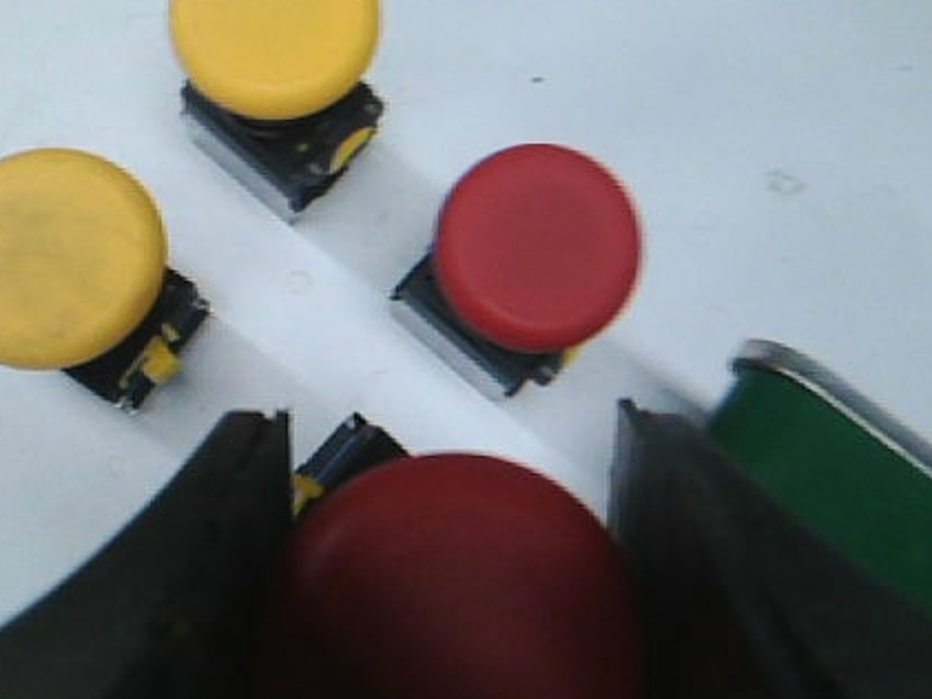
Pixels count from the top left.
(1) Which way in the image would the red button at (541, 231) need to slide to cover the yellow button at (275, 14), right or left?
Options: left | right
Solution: left
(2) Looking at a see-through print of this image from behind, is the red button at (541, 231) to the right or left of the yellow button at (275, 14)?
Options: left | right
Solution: left
